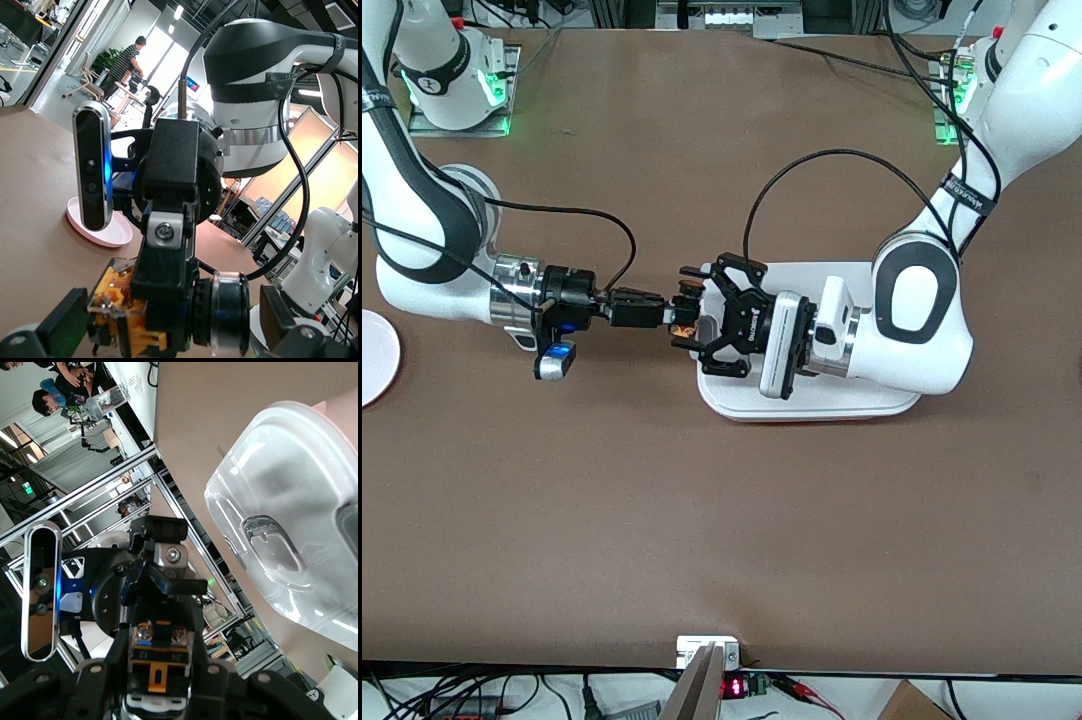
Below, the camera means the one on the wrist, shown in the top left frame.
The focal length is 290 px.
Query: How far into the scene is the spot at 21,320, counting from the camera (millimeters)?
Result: 439 millimeters
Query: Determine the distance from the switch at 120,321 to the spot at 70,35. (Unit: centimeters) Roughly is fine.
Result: 129 centimeters
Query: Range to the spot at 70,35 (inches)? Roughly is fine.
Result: 46 inches
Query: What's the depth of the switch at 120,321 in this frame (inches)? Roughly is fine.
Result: 5 inches
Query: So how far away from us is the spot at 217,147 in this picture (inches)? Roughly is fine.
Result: 10 inches
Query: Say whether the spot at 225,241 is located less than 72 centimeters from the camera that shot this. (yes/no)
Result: No
